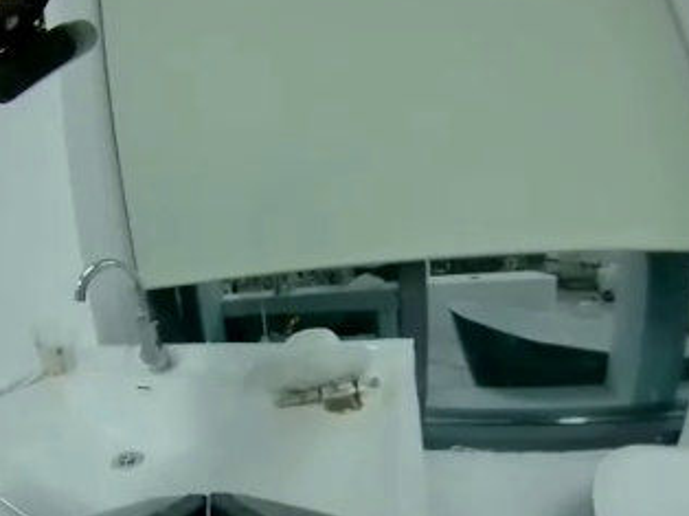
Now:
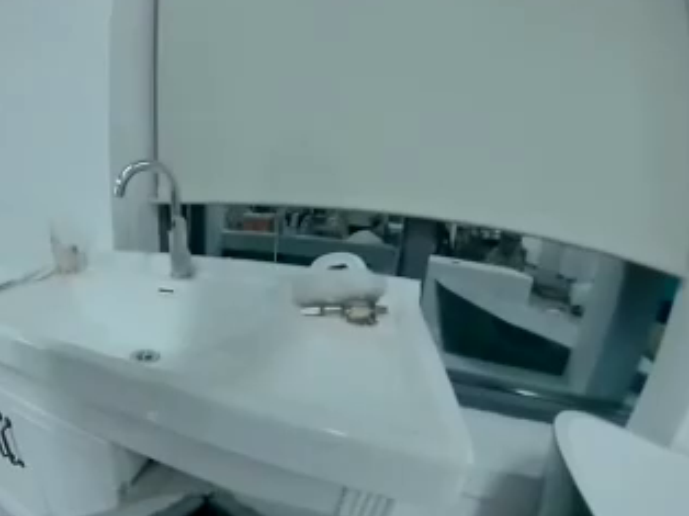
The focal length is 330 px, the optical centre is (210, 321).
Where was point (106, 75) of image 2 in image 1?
[66, 174]
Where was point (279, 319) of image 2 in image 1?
[256, 412]
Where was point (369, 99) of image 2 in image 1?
[327, 146]
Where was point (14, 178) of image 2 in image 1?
[4, 281]
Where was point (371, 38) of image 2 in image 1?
[316, 80]
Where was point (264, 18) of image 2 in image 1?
[207, 86]
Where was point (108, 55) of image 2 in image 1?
[65, 154]
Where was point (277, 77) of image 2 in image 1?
[230, 144]
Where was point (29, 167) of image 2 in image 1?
[15, 270]
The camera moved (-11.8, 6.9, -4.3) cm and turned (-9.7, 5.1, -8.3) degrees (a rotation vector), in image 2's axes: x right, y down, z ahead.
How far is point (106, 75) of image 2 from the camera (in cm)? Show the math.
In image 1: (66, 174)
Lens distortion: too large to triangulate
Estimated depth ≈ 78.4 cm
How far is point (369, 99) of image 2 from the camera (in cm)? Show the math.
In image 1: (327, 146)
Lens distortion: too large to triangulate
Estimated depth ≈ 68.9 cm
